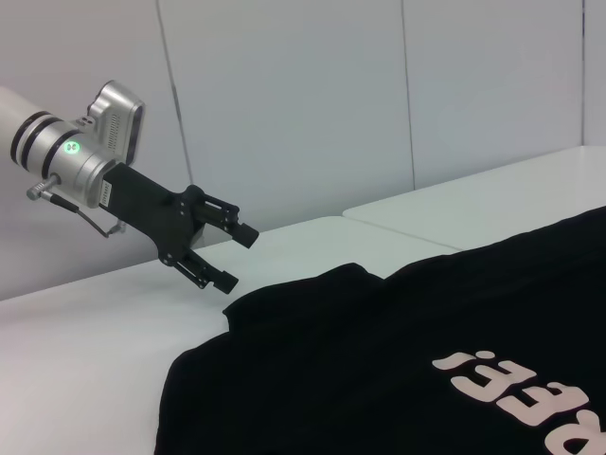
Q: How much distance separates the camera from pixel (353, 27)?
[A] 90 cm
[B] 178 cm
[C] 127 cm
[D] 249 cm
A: [A] 90 cm
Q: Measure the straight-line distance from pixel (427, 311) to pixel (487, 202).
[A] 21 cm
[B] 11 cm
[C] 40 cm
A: [C] 40 cm
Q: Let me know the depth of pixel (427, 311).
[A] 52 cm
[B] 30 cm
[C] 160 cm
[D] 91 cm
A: [A] 52 cm
